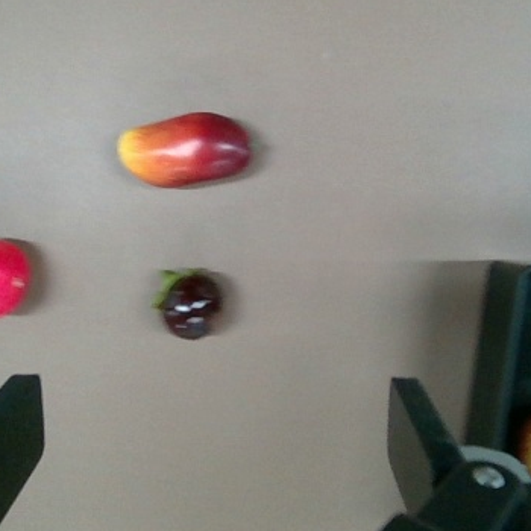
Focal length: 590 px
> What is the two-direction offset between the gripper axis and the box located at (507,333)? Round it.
Go 21 cm to the right and 8 cm down.
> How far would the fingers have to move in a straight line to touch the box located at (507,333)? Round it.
38 cm, roughly.
